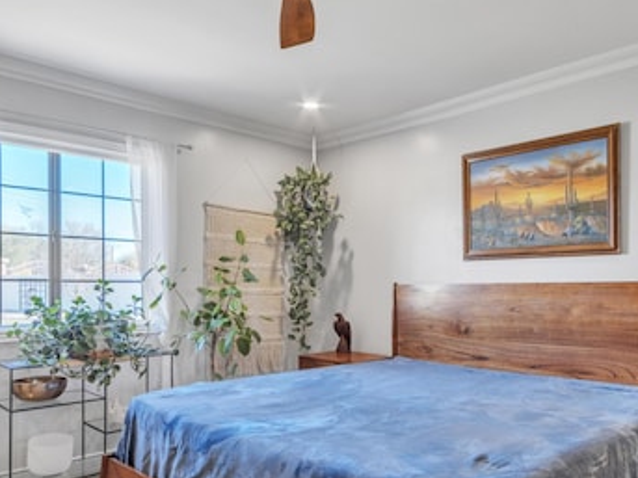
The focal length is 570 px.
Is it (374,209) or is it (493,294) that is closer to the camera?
(493,294)

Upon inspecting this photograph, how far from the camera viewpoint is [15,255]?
3.75 m

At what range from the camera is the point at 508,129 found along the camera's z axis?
4045mm

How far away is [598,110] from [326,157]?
8.14 feet

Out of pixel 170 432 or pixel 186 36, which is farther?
pixel 186 36

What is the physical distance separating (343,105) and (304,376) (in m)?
2.21

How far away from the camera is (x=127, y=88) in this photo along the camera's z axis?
4197mm

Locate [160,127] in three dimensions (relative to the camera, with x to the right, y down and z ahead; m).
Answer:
(-1.19, -0.83, 4.44)

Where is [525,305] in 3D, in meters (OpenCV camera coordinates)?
(1.35, 0.44, 3.65)

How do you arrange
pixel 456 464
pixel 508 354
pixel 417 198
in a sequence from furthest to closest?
pixel 417 198
pixel 508 354
pixel 456 464

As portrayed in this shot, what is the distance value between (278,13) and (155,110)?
1664mm

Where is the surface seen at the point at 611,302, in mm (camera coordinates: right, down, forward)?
(1723, 377, 3275)

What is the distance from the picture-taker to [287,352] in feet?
16.8

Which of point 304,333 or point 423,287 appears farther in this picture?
point 304,333

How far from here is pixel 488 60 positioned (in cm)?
364

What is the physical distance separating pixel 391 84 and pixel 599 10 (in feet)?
4.73

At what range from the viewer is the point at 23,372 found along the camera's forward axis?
3651 mm

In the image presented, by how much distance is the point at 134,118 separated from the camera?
4299mm

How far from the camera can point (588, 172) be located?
3570 millimetres

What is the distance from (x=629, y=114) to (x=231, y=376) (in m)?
3.37

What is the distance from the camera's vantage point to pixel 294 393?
113 inches

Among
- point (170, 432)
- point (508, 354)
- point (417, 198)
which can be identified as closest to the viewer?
point (170, 432)

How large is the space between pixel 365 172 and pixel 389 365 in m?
1.84
